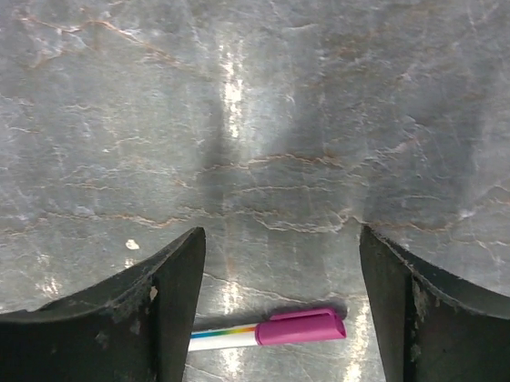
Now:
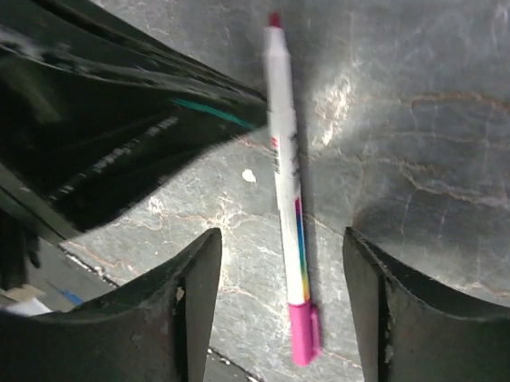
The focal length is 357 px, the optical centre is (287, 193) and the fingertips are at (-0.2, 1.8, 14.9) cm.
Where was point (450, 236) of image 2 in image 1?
[303, 261]
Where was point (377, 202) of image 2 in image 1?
[243, 246]
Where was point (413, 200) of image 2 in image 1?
[269, 239]
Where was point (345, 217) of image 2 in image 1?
[222, 264]
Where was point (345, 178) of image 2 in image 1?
[213, 232]
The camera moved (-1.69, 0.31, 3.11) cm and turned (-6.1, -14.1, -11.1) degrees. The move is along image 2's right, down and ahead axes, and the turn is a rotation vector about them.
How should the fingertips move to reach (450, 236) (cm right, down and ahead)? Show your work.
In image 1: (303, 261)
Lens distortion: small
With the camera's turn undone = (303, 261) rotated by (6.1, 14.1, 11.1) degrees = (382, 235)
Parallax in x = 382 - 450 = -68 px
Pixels from centre = 382 - 287 = 95 px
Depth = (focal length * move right - pixels from centre * move ahead) / parallax = (357 * (-1.69) - 95 * 3.11) / (-68) = (-603.33 - 295.45) / (-68) = -898.78 / (-68) = 13.2 cm
Right of the camera = (x - centre x) * depth / focal length = (450 - 287) * 13.2 / 357 = 6.0 cm
Down from the camera = (y - centre y) * depth / focal length = (236 - 193) * 13.2 / 357 = 1.6 cm
Offset = (right, down, depth) - fingertips = (6.0, 1.6, 13.2) - (-0.2, 1.8, 14.9) = (6.2, -0.2, -1.7) cm
Between the fingers? no
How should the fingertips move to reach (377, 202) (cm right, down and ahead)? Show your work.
In image 1: (243, 246)
Lens distortion: small
With the camera's turn undone = (243, 246) rotated by (6.1, 14.1, 11.1) degrees = (325, 207)
Parallax in x = 325 - 377 = -52 px
Pixels from centre = 325 - 287 = 38 px
Depth = (focal length * move right - pixels from centre * move ahead) / parallax = (357 * (-1.69) - 38 * 3.11) / (-52) = (-603.33 - 118.18) / (-52) = -721.51 / (-52) = 13.9 cm
Right of the camera = (x - centre x) * depth / focal length = (377 - 287) * 13.9 / 357 = 3.5 cm
Down from the camera = (y - centre y) * depth / focal length = (202 - 193) * 13.9 / 357 = 0.4 cm
Offset = (right, down, depth) - fingertips = (3.5, 0.4, 13.9) - (-0.2, 1.8, 14.9) = (3.7, -1.4, -1.0) cm
Between the fingers? maybe
